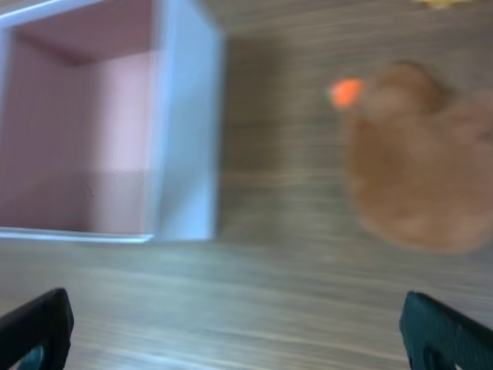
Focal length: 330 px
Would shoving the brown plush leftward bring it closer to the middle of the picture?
yes
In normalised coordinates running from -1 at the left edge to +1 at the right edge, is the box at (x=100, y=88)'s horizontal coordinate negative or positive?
negative
